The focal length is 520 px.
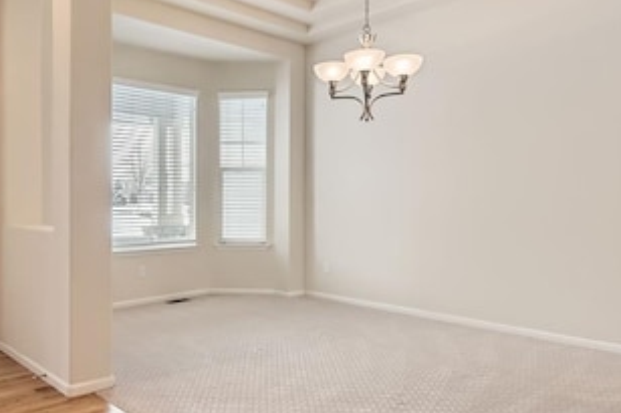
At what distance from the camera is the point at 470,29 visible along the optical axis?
4.94 metres

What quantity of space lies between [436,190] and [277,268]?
6.75 feet

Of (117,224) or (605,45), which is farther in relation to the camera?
(117,224)

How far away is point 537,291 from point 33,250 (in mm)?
3928

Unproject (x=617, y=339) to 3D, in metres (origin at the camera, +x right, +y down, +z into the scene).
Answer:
(2.21, 0.98, 4.33)

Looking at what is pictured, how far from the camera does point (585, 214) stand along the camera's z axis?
14.6 feet

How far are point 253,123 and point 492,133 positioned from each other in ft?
8.70

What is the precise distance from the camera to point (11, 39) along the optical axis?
3.39 meters

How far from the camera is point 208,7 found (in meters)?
4.83

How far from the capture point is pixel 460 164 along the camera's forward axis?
502 cm

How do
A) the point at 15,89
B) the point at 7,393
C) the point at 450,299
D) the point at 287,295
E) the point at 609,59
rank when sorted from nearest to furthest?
the point at 7,393 → the point at 15,89 → the point at 609,59 → the point at 450,299 → the point at 287,295

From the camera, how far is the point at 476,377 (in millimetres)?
3547

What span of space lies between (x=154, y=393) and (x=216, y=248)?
336 centimetres

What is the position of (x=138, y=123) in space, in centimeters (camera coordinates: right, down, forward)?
(-192, -91, 549)

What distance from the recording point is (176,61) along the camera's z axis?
577 centimetres

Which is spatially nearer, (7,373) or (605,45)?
(7,373)

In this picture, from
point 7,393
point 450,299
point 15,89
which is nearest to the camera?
point 7,393

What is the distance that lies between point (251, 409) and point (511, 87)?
348cm

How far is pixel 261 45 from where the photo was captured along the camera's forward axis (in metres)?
5.69

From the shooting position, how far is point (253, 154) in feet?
20.4

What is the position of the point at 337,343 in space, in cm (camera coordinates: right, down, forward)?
(17, 107, 419)

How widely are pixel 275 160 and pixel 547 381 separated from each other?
11.9ft

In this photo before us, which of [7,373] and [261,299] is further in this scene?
[261,299]
